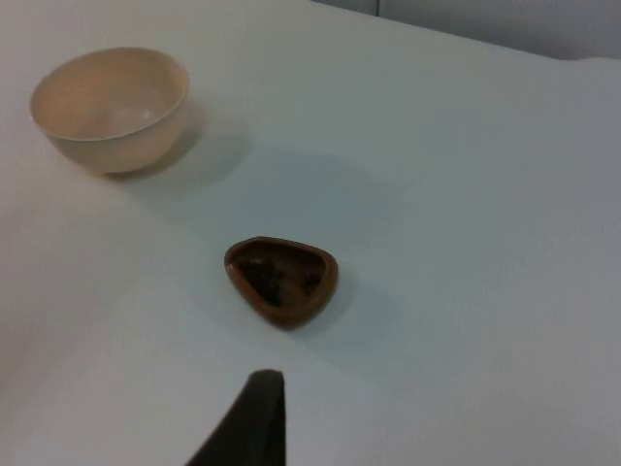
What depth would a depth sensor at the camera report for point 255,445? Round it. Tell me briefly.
The depth is 9 cm.
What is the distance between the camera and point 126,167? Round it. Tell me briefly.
I'd say 54 cm.
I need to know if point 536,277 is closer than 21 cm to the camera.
no
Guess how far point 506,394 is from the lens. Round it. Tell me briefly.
That's 41 cm.
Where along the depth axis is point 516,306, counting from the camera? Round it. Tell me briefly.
It's roughly 46 cm from the lens.
